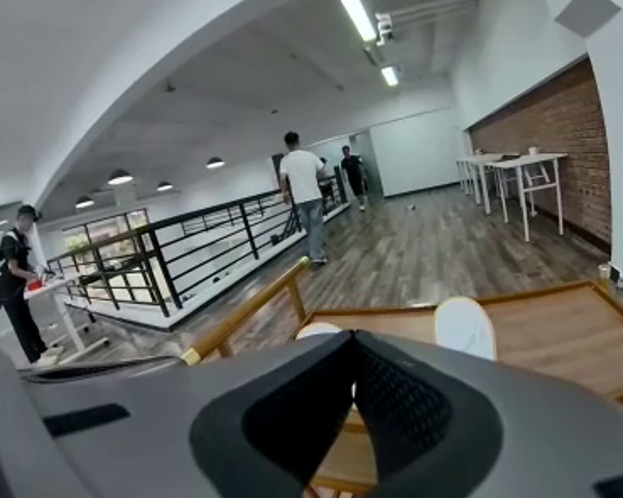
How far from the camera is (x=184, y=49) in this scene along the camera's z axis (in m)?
1.421

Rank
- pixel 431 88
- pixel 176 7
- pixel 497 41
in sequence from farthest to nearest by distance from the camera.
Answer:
pixel 431 88 → pixel 497 41 → pixel 176 7

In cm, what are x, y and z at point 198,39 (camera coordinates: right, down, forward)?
(-82.9, -136.4, 135.4)

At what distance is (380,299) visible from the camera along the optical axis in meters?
1.910

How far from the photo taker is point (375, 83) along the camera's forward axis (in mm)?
4571

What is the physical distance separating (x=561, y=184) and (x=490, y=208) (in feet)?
4.781

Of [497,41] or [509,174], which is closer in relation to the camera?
[497,41]

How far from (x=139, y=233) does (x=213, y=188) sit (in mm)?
3097

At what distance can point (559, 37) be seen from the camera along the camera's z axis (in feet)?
2.828

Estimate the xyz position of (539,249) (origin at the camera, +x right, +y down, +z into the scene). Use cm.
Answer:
(188.9, 6.5, 164.7)

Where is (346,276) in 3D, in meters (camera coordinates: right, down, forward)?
(0.347, 0.274, 2.540)

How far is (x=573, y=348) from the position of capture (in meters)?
0.254

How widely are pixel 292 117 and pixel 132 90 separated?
384.4cm

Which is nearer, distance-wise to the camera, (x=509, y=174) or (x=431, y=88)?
(x=509, y=174)

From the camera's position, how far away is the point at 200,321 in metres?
2.410

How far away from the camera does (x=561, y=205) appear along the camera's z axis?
1.606m

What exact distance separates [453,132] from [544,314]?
5460 millimetres

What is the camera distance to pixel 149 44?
1.475 m

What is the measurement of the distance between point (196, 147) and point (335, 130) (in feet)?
9.753

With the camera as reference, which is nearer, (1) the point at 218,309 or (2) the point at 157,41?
(2) the point at 157,41

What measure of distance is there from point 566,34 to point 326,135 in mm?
4641

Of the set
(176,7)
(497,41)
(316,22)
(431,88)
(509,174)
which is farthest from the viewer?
(431,88)

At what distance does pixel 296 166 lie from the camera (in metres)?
2.908
